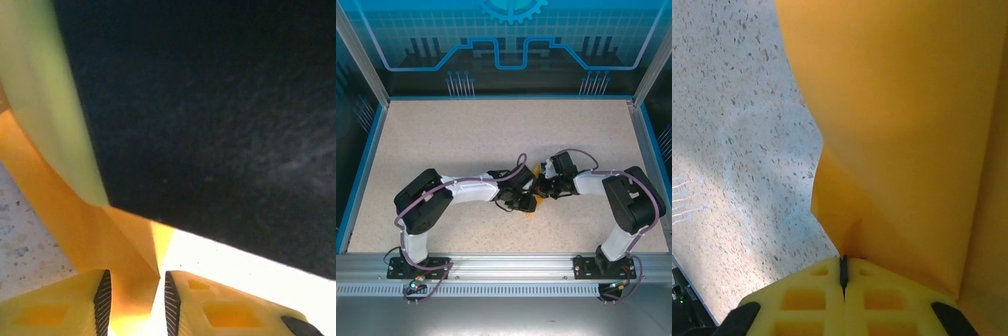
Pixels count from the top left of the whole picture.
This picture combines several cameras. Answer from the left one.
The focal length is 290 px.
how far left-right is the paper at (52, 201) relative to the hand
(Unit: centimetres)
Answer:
2.5 to the left
